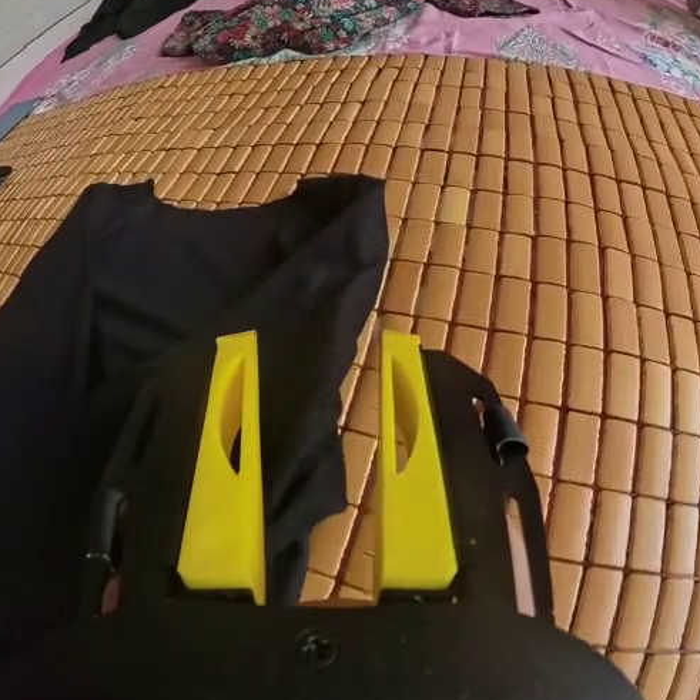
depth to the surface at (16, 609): 7 inches
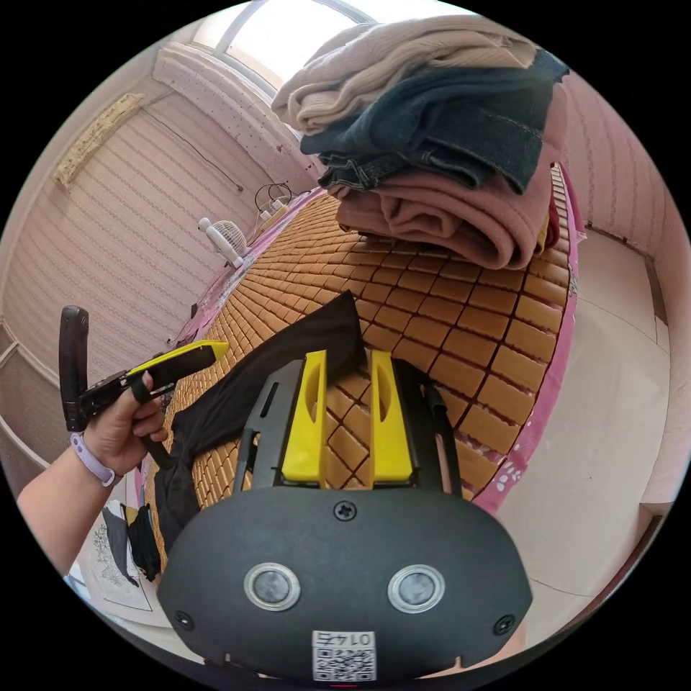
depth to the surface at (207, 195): 42 inches
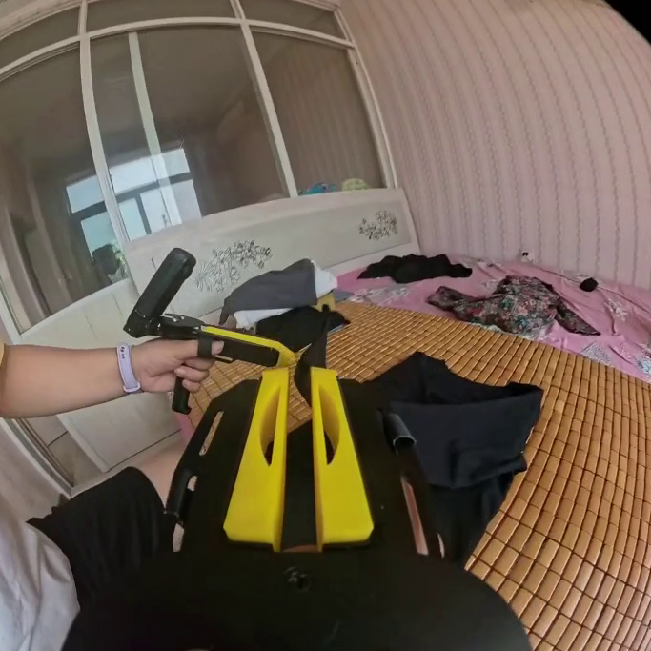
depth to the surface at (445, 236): 68 inches
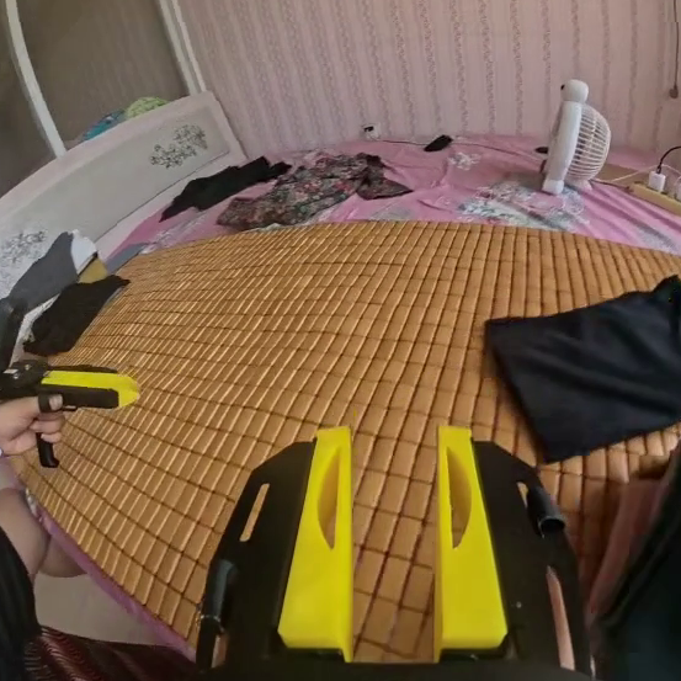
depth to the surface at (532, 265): 20 inches
